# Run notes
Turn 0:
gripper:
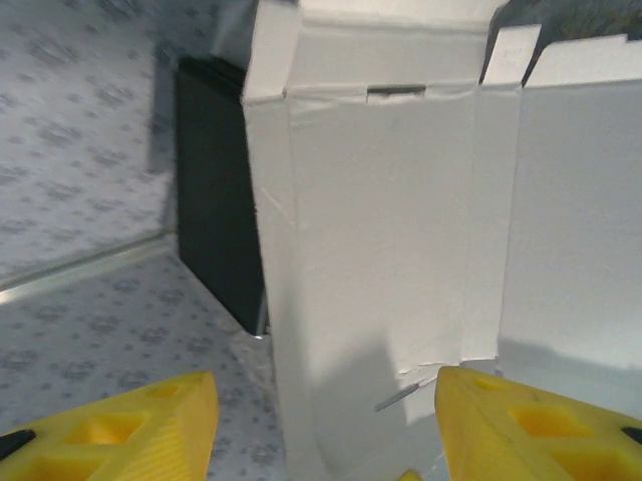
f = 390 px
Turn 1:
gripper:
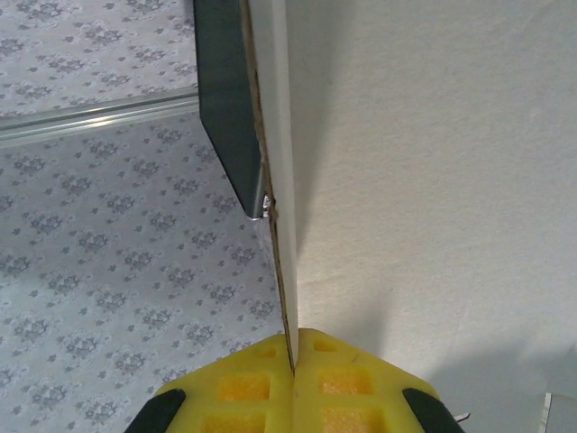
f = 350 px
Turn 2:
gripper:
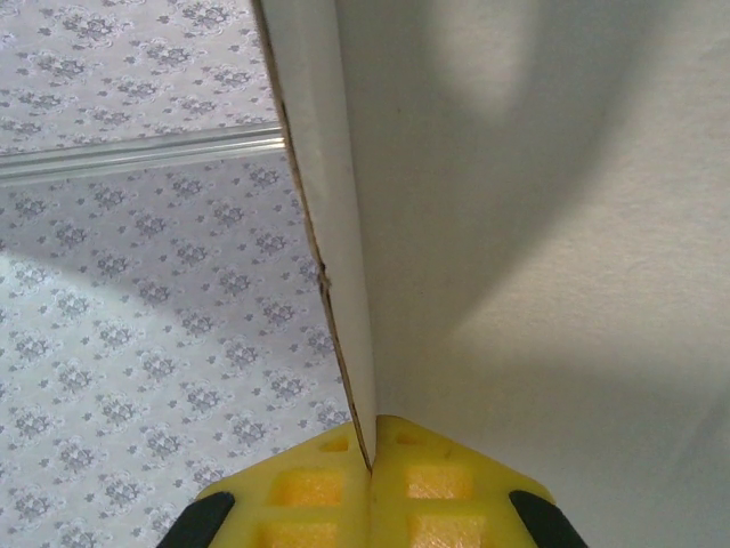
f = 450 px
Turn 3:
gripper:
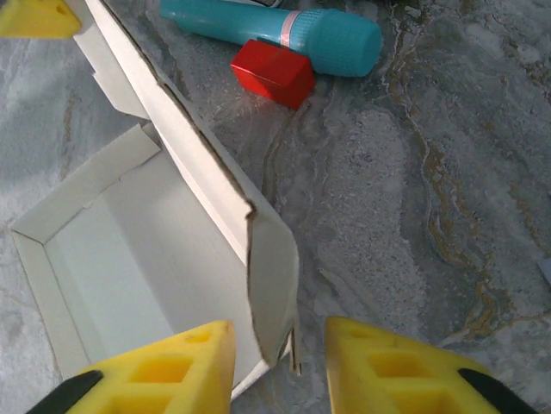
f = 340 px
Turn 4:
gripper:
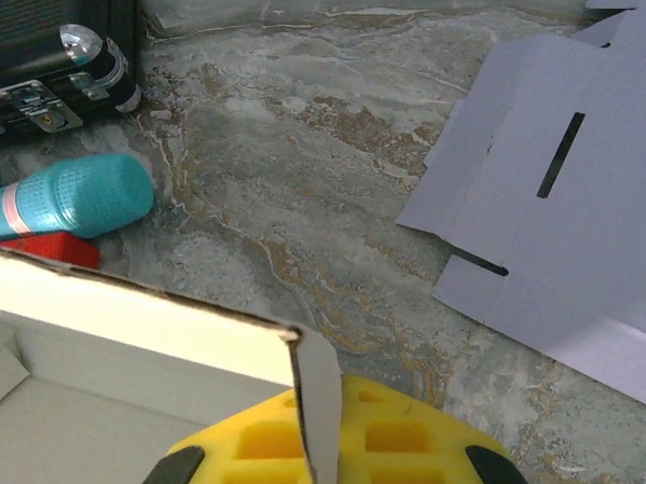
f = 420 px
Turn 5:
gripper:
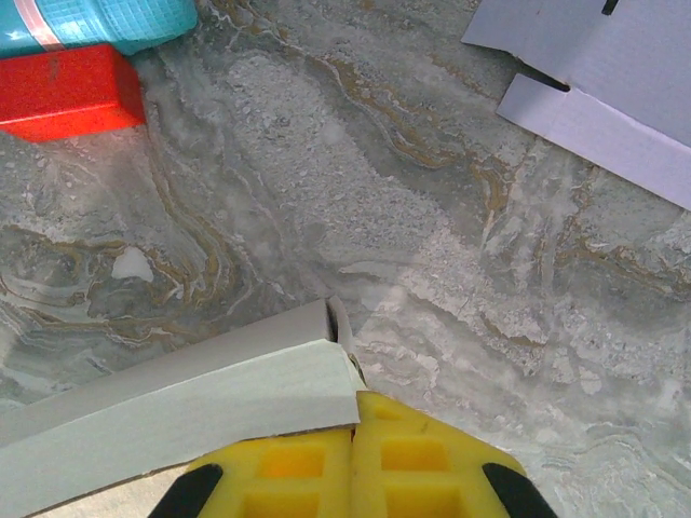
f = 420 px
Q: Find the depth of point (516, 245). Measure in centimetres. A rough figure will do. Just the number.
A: 23
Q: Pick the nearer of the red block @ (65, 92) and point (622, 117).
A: red block @ (65, 92)
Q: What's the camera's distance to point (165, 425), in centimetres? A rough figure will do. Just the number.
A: 8
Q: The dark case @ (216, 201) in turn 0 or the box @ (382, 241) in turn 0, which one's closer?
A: box
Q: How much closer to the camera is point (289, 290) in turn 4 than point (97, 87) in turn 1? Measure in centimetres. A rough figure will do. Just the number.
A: 41
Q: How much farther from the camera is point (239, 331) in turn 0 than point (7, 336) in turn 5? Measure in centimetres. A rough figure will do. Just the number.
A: 47
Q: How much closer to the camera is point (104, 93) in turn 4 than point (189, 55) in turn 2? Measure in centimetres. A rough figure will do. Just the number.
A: 30
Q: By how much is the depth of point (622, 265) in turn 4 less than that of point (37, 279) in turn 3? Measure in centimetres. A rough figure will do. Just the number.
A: 7
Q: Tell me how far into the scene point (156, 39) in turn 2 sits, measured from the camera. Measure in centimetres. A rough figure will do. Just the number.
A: 53
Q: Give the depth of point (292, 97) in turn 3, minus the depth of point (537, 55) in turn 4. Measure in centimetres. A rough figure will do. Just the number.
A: 3
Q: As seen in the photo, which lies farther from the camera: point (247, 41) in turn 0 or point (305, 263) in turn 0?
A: point (247, 41) in turn 0
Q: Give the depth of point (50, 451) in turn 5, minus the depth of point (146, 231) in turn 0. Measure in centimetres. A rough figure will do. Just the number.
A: -72
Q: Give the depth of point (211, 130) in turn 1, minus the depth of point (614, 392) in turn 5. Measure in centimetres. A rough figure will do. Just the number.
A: 26
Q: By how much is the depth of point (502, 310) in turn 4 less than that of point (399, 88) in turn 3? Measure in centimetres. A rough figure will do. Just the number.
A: 6
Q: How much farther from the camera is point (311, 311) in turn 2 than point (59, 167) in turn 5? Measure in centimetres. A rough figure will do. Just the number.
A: 49
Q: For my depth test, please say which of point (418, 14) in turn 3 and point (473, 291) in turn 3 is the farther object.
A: point (418, 14) in turn 3
